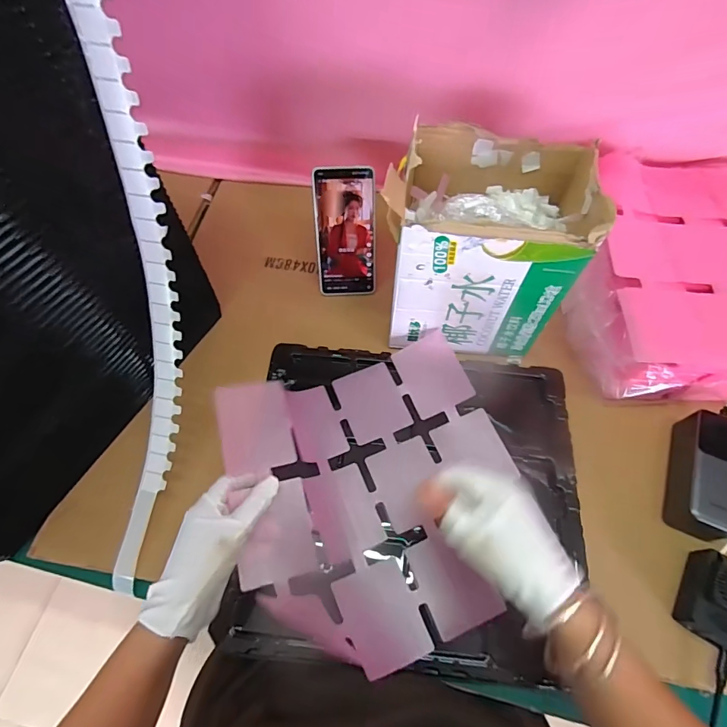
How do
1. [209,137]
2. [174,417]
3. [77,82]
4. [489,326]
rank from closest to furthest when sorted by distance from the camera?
[77,82] < [174,417] < [489,326] < [209,137]

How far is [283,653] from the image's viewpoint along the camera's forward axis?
15.96 inches

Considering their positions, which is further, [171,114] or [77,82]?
[171,114]

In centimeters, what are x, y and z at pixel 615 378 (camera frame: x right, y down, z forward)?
(29.5, 1.7, 49.5)

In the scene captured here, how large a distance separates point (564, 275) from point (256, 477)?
36.4 cm

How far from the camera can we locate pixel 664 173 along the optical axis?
0.537 meters

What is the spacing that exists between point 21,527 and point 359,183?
1.718 ft

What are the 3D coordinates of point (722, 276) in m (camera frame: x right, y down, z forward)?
(0.403, -0.098, 0.472)

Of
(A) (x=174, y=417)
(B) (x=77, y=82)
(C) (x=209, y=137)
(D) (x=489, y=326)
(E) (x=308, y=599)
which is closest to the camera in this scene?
(B) (x=77, y=82)

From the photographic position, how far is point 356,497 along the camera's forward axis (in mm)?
464

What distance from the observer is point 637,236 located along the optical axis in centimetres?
48.8

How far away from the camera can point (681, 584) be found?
43.0cm

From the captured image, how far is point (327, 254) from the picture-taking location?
0.573 metres

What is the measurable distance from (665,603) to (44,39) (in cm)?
69.9

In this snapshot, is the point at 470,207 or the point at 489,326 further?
the point at 489,326

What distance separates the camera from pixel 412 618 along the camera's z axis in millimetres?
404

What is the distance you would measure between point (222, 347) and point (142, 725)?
1.205 ft

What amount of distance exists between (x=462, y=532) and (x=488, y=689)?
0.578 ft

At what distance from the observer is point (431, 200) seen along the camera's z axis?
1.539 ft

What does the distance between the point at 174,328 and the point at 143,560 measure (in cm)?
23.5

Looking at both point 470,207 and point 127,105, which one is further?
point 470,207

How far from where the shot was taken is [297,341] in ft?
1.829

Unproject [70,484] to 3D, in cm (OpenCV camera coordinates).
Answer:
(-32.1, 13.2, 47.2)
